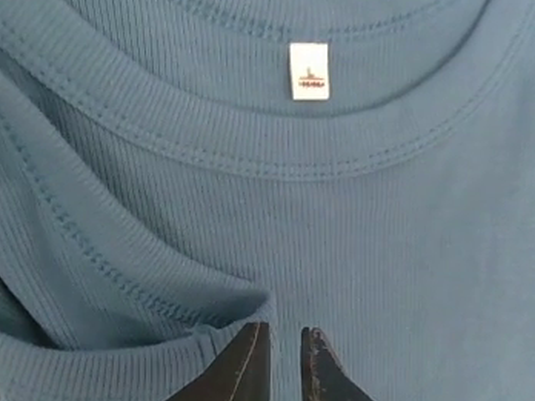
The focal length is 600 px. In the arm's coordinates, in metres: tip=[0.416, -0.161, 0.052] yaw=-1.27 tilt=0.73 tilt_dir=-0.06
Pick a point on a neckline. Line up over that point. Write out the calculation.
Neckline: pixel (217, 135)
Where the gripper would land: (253, 302)
Offset right in the picture ≈ -0.009 m
Offset up in the picture ≈ 0.049 m
Picture right, in the arm's axes = (cos(yaw), sin(yaw)) = (cos(-1.27), sin(-1.27)) = (0.296, -0.955)
Picture up, in the arm's axes = (-sin(yaw), cos(yaw)) = (0.955, 0.296)
Move = offset right × picture right + offset up × picture up = -0.009 × (0.296, -0.955) + 0.049 × (0.955, 0.296) = (0.044, 0.023) m
Goal = tip + move = (0.416, -0.161) + (0.044, 0.023) = (0.460, -0.138) m
Length of the move = √(0.044² + 0.023²) = 0.050 m
Lined up already (within 0.02 m)? 0.050 ≥ 0.02, so no
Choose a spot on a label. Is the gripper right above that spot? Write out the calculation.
Label: pixel (309, 57)
Where the gripper would land: (253, 302)
Offset right in the picture ≈ 0.018 m
Offset up in the picture ≈ 0.073 m
Picture right, in the arm's axes = (cos(yaw), sin(yaw)) = (cos(-1.27), sin(-1.27)) = (0.296, -0.955)
Picture up, in the arm's axes = (-sin(yaw), cos(yaw)) = (0.955, 0.296)
Move = offset right × picture right + offset up × picture up = 0.018 × (0.296, -0.955) + 0.073 × (0.955, 0.296) = (0.075, 0.004) m
Goal = tip + move = (0.416, -0.161) + (0.075, 0.004) = (0.491, -0.157) m
Length of the move = √(0.075² + 0.004²) = 0.075 m
Lined up (within 0.02 m)? 0.075 ≥ 0.02, so no
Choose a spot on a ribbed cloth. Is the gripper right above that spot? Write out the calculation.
Ribbed cloth: pixel (477, 218)
Where the gripper would land: (253, 302)
Offset right in the picture ≈ 0.081 m
Offset up in the picture ≈ 0.022 m
Picture right, in the arm's axes = (cos(yaw), sin(yaw)) = (cos(-1.27), sin(-1.27)) = (0.296, -0.955)
Picture up, in the arm's axes = (-sin(yaw), cos(yaw)) = (0.955, 0.296)
Move = offset right × picture right + offset up × picture up = 0.081 × (0.296, -0.955) + 0.022 × (0.955, 0.296) = (0.045, -0.071) m
Goal = tip + move = (0.416, -0.161) + (0.045, -0.071) = (0.461, -0.232) m
Length of the move = √(0.045² + (-0.071)²) = 0.084 m
Lined up (within 0.02 m)? 0.084 ≥ 0.02, so no
